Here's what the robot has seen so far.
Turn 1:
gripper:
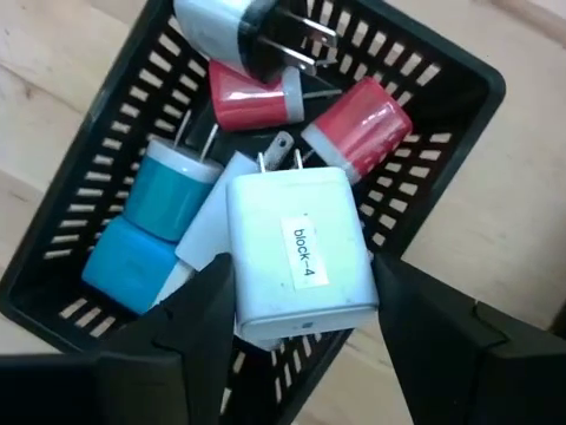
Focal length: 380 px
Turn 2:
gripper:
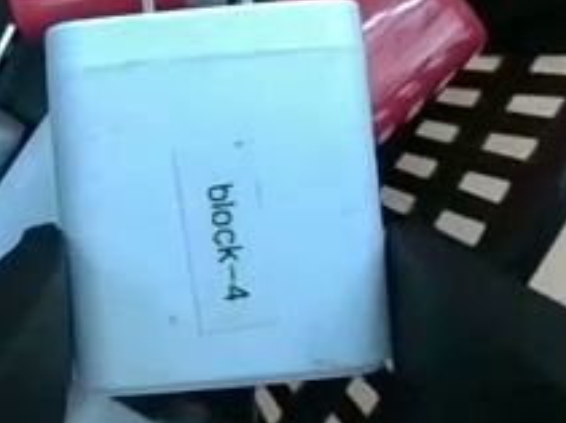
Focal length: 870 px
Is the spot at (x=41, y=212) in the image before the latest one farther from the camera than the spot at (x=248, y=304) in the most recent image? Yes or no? yes
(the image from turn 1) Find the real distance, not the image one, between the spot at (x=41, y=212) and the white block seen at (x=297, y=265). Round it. approx. 9 cm
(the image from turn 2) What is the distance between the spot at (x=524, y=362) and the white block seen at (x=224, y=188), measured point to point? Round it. approx. 4 cm
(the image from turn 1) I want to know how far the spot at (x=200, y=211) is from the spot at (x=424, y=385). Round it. approx. 10 cm
